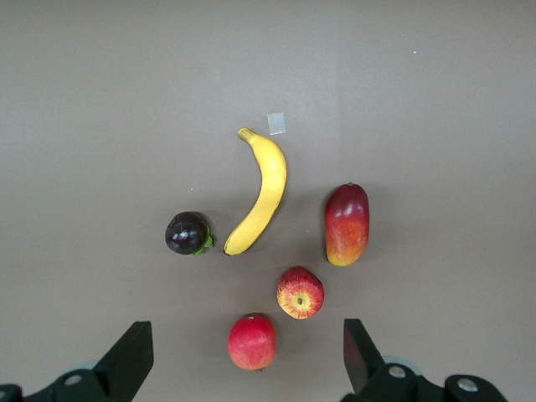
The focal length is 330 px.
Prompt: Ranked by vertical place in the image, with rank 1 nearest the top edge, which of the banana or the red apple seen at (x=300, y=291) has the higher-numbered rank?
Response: the red apple

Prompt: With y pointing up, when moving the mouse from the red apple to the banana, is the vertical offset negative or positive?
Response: positive

